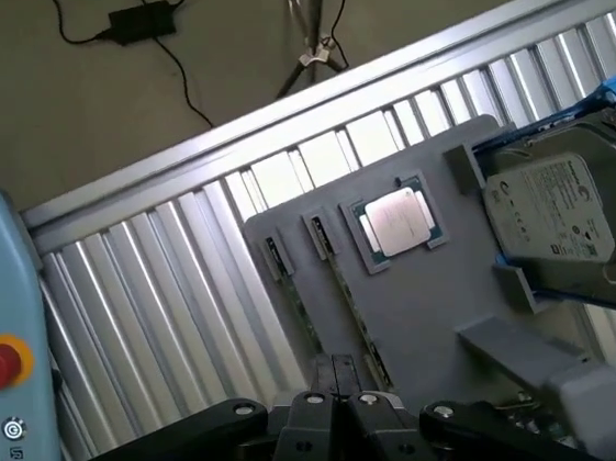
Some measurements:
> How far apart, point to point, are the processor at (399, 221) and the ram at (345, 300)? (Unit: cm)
7.2
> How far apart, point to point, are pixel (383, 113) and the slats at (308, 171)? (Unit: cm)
7.4
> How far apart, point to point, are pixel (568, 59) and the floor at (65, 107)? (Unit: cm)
117.7
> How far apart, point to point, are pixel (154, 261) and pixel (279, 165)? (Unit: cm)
12.3
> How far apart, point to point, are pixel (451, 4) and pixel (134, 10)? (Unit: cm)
83.2
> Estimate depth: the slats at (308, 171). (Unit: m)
0.337
